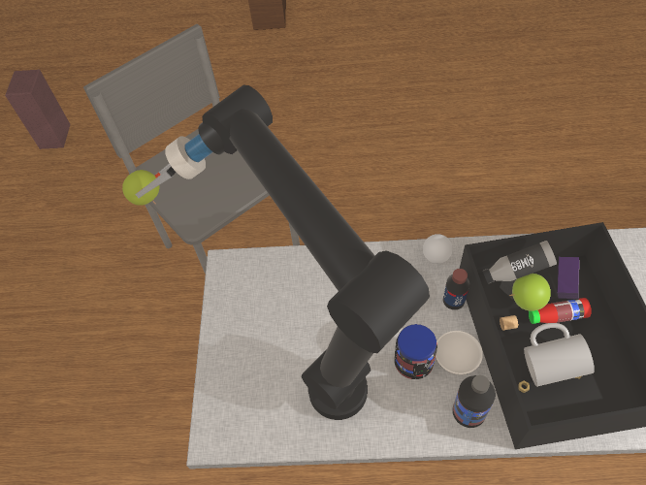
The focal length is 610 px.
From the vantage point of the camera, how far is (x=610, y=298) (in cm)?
130.6

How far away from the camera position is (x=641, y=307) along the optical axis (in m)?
1.189

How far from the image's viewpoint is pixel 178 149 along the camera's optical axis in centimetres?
118.7

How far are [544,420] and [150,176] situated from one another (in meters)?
0.925

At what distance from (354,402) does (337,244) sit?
47.8 cm

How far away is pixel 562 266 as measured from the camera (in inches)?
50.69

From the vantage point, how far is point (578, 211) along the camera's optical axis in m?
2.512

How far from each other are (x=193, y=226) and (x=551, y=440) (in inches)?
50.76

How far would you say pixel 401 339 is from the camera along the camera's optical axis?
3.919 feet

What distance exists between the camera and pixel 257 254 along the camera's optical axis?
4.768 ft

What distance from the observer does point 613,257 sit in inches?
49.92

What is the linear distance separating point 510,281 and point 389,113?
5.659 ft

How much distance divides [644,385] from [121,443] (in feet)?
5.374

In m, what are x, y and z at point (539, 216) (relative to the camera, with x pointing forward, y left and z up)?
(2.510, -0.886, 0.105)

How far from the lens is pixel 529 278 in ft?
4.095

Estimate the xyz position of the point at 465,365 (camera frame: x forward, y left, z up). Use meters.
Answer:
(1.260, -0.294, -0.254)

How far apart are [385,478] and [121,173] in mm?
1762

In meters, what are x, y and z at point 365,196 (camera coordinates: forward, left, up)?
(2.626, -0.180, 0.197)
